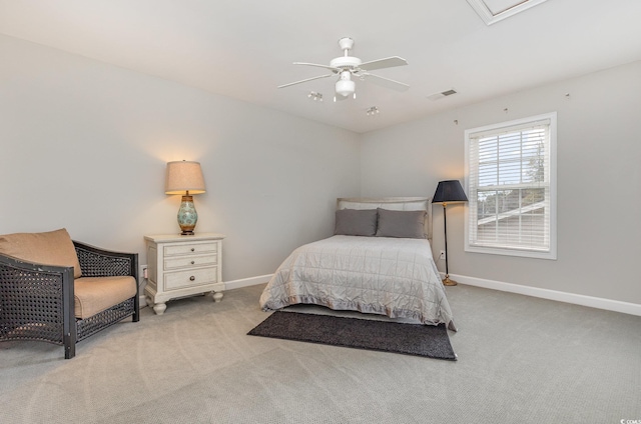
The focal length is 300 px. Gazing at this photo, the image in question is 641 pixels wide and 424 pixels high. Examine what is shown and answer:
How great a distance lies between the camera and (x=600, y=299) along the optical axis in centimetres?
320

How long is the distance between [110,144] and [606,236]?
525cm

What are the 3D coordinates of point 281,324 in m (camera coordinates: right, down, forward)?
(-0.35, 1.02, 2.74)

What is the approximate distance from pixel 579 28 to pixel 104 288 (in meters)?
4.36

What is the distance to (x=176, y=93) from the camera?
3.56m

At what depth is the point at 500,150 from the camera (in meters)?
4.02

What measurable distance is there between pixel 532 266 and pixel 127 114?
16.3 ft

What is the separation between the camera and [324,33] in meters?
2.50

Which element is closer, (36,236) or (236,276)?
(36,236)

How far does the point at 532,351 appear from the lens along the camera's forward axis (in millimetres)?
2229

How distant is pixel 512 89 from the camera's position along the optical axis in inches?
147

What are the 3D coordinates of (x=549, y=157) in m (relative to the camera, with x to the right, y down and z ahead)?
(2.71, -0.65, 3.58)

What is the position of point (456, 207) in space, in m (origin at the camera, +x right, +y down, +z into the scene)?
(2.00, -0.07, 4.45)

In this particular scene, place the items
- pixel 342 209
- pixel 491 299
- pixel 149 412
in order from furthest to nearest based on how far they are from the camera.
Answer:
pixel 342 209, pixel 491 299, pixel 149 412

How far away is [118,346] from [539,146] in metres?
4.79

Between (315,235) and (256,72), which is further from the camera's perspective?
(315,235)

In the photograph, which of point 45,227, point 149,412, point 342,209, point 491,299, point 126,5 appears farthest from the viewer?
point 342,209

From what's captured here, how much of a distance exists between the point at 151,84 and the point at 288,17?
1962mm

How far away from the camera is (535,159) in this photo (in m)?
3.72

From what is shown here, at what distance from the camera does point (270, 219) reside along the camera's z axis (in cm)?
446

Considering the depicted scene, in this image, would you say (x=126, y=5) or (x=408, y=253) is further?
(x=408, y=253)

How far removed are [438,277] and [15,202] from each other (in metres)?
3.79

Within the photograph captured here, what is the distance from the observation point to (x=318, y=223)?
5.09 metres
